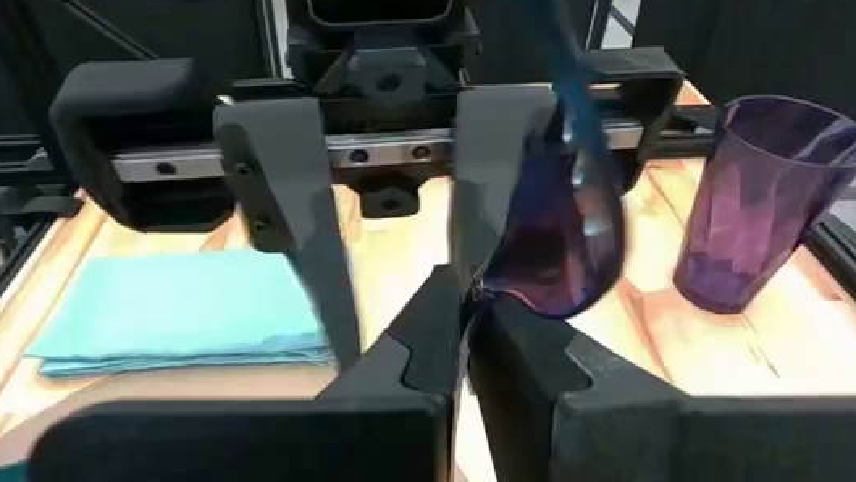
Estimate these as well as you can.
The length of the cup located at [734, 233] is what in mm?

168 millimetres

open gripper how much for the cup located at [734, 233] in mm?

86 millimetres

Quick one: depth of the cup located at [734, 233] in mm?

385 millimetres

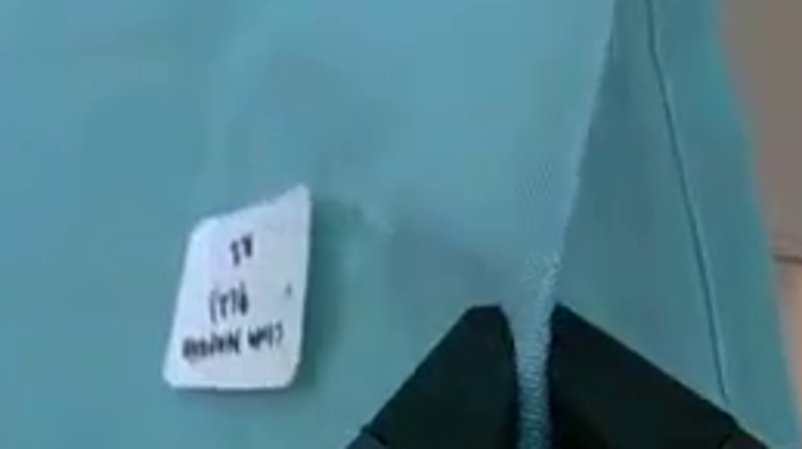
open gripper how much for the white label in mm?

27 millimetres

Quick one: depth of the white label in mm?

209 millimetres

